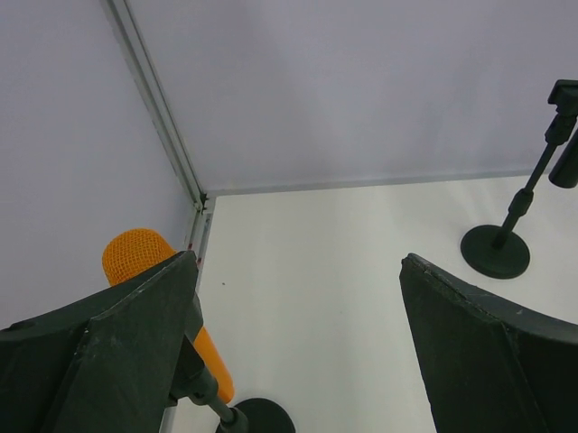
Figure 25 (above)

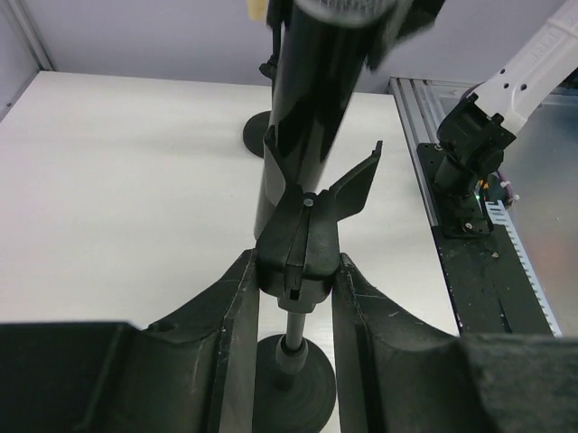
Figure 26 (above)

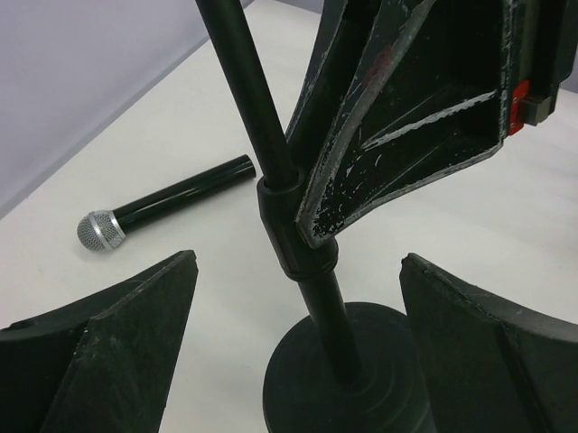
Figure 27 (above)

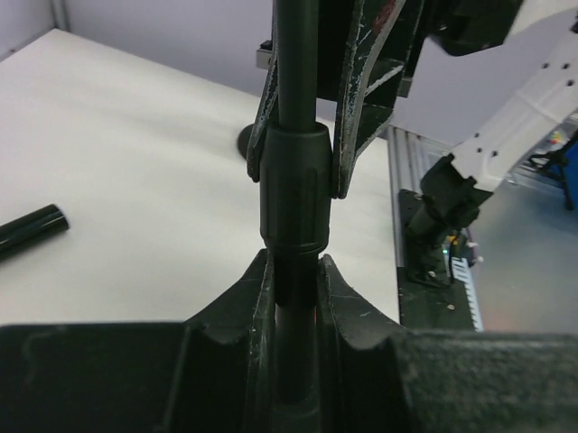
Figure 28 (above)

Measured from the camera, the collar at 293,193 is 107 millimetres away.
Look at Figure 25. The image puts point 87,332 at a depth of 75 millimetres.
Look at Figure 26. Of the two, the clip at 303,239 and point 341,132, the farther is point 341,132.
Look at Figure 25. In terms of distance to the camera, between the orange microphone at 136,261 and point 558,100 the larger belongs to point 558,100.
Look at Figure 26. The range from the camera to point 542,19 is 671 millimetres.
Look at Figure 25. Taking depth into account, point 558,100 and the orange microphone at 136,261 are 465 millimetres apart.
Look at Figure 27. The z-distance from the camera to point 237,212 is 474 millimetres.
